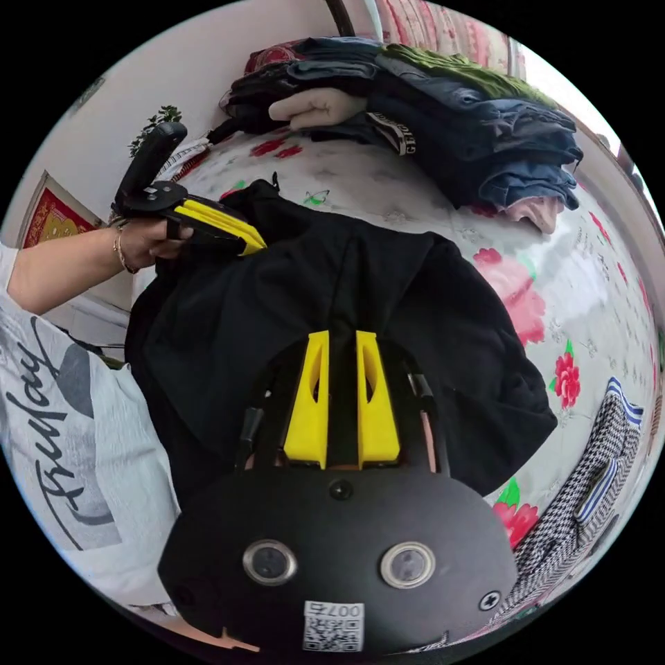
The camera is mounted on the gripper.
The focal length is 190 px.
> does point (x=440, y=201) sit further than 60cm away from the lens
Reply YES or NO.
NO
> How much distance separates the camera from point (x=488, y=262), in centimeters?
23.0cm, roughly.
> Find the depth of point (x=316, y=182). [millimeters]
Somewhere near 345mm.
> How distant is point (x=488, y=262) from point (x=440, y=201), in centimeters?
Around 14.8cm.
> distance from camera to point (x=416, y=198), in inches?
The depth is 11.2in.
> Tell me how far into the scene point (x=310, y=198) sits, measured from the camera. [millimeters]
It's about 330mm away.
